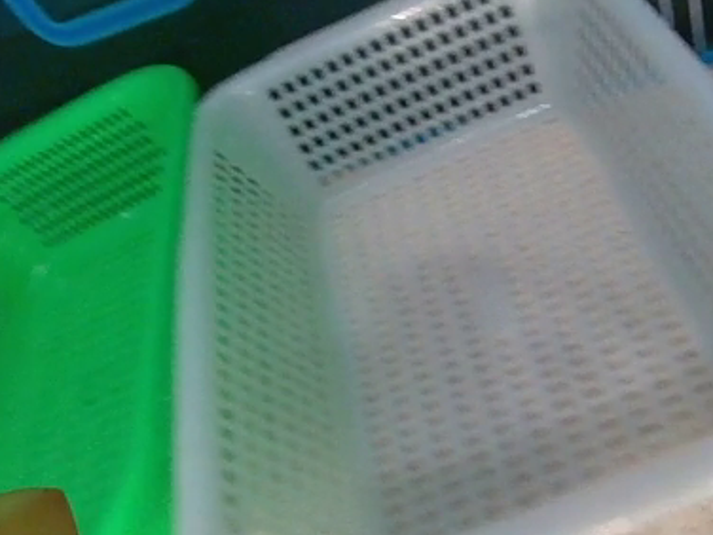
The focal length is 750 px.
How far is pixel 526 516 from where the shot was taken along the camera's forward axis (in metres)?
0.232

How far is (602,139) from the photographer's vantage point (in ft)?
1.455

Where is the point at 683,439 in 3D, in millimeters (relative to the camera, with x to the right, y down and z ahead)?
(146, 77, 319)

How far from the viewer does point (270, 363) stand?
0.378m

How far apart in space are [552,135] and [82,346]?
1.167ft

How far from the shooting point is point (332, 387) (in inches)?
16.27

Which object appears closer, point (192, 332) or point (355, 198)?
point (192, 332)

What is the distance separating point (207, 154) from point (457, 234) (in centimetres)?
15.8

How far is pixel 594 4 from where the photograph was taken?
0.401 m

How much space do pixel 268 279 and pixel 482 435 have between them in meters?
0.148

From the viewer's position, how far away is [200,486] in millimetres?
294

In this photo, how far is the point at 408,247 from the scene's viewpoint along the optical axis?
46.4cm

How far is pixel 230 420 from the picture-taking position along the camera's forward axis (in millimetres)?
331

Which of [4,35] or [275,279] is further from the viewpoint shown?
[4,35]

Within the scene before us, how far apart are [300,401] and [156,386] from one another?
78 mm

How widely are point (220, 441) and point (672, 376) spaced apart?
8.16 inches

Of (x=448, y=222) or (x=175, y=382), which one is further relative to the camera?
(x=448, y=222)

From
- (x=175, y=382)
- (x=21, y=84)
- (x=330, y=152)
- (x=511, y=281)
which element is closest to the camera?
(x=175, y=382)

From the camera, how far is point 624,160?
1.384 feet

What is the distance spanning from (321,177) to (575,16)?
197 mm

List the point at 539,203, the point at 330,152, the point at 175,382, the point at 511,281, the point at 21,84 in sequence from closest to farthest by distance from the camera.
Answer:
1. the point at 175,382
2. the point at 511,281
3. the point at 539,203
4. the point at 330,152
5. the point at 21,84

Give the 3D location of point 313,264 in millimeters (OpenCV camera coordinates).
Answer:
(-26, -2, 476)

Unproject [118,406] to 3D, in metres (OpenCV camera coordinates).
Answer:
(-0.150, 0.088, 0.490)
